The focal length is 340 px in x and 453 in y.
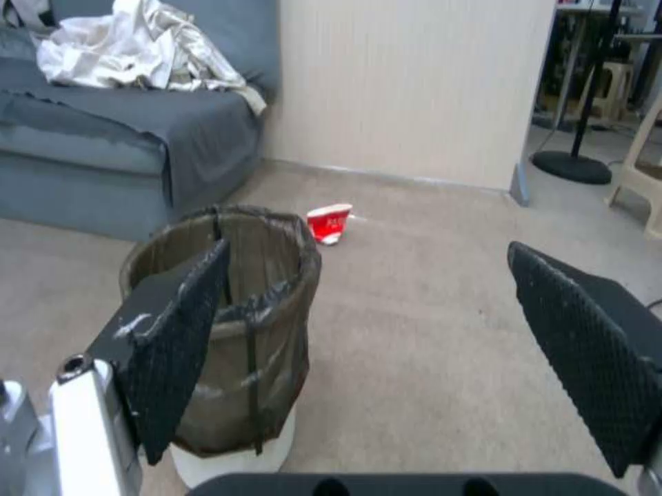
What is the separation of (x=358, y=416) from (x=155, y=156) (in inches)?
26.33

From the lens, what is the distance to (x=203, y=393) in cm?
38.2

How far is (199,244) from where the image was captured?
532mm

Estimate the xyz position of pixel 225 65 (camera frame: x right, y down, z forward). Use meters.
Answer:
(-0.393, -0.535, 1.263)

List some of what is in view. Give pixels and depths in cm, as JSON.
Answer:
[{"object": "trash can", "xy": [227, 331], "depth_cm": 35.6}]

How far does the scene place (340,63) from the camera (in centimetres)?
141.4

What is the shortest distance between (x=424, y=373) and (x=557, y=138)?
7.819 ft

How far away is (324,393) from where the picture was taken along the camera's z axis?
0.614 m

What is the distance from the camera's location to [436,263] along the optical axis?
998mm

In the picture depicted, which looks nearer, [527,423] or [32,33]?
[527,423]

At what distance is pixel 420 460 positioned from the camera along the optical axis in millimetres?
526

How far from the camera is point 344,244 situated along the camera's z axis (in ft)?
3.420

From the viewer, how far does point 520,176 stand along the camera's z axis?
142.7cm

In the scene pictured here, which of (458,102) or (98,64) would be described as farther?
(458,102)

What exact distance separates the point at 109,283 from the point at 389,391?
69.2 centimetres

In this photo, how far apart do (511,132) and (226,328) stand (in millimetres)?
1442

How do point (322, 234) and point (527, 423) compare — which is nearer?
point (527, 423)

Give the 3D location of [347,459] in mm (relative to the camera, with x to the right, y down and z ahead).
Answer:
(26, 236, 518)
